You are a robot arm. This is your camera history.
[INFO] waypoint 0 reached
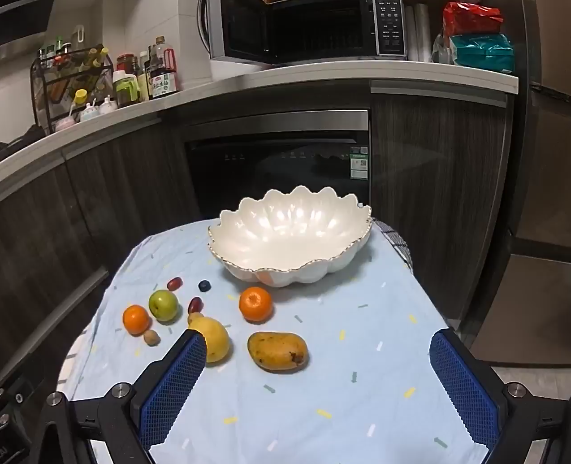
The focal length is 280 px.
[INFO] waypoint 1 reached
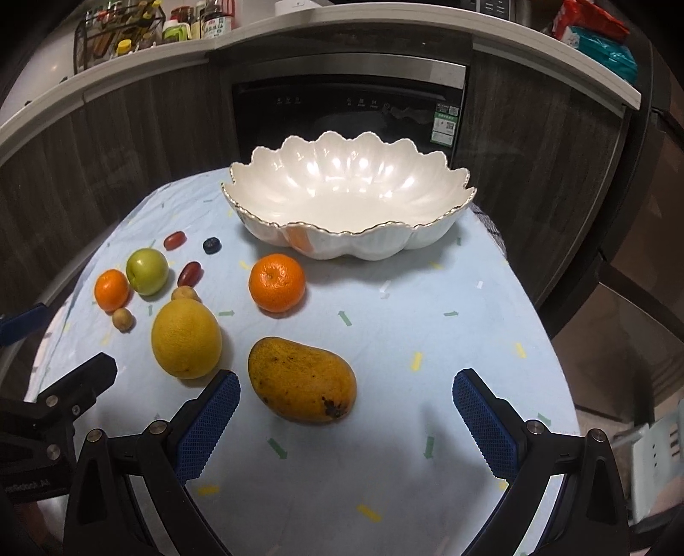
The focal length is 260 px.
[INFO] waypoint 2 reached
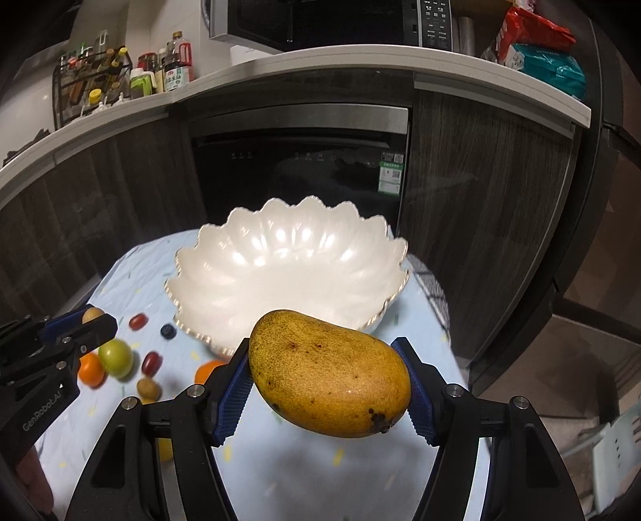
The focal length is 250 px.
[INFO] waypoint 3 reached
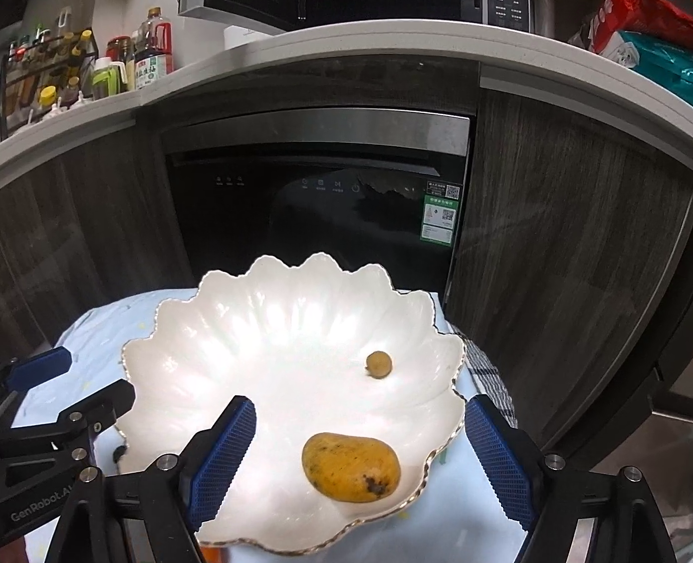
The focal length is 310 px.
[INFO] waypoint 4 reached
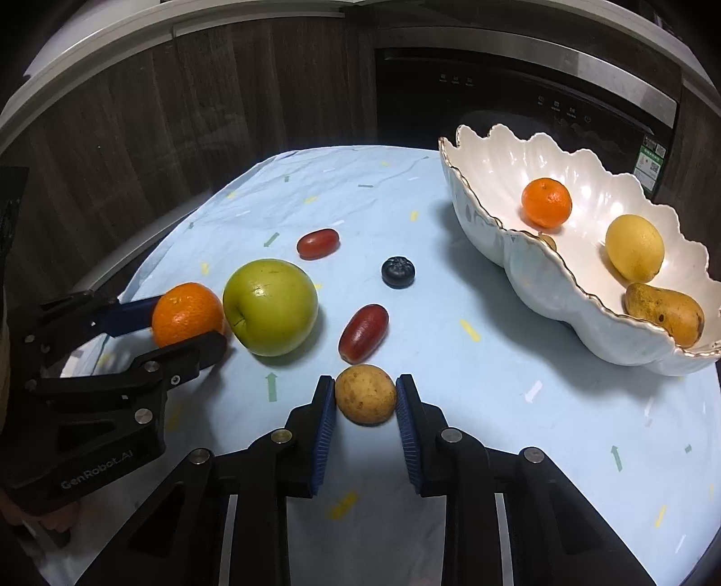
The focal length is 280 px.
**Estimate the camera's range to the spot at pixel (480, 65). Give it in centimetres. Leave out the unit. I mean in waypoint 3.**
25.9

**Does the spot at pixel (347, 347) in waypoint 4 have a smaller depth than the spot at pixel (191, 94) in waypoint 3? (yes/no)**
Yes.

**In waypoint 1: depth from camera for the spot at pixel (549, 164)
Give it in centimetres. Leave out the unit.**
33.4

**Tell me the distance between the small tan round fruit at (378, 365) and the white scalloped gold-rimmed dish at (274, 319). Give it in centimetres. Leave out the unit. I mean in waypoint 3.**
12.3

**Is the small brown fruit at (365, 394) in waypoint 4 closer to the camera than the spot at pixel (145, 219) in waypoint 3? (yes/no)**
Yes.

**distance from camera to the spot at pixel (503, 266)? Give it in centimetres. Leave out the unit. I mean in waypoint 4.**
14.5

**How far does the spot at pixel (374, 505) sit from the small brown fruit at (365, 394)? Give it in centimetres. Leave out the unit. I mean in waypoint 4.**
4.9

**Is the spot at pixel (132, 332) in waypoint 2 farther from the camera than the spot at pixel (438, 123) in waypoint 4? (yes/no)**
No.

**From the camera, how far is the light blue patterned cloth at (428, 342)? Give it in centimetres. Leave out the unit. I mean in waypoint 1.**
19.4

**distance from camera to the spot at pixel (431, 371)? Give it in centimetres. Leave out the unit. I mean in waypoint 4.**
13.4

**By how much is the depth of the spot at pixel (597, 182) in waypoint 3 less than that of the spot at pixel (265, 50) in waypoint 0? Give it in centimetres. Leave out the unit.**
46.4

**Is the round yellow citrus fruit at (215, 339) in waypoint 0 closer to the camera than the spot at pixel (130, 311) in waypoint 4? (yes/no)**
No.

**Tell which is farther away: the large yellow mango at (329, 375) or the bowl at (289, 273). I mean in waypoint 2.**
bowl

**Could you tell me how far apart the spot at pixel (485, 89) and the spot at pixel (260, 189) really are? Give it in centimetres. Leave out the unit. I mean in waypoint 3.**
36.8

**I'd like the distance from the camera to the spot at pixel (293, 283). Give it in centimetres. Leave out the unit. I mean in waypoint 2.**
32.6

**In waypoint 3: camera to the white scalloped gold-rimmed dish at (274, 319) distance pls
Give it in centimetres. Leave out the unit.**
31.8

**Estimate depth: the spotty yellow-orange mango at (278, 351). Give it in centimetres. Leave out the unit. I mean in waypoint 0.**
27.9

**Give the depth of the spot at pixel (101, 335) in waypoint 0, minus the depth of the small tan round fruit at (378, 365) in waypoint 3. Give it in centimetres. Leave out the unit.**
9.9

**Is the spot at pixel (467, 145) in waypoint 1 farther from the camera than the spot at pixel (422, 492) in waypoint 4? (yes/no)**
Yes.

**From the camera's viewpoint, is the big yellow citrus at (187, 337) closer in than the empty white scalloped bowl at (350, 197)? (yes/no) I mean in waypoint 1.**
Yes.

